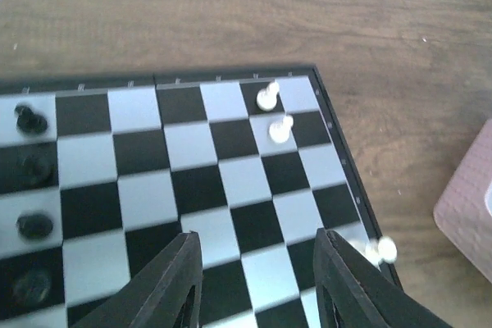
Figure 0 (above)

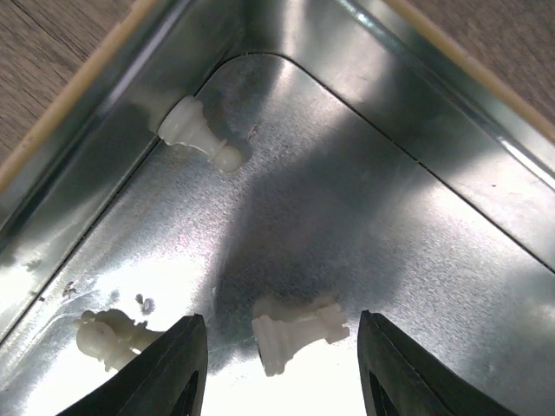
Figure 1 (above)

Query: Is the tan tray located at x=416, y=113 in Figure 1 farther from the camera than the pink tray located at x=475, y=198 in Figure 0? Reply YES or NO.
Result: NO.
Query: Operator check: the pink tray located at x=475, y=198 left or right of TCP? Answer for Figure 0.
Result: Right.
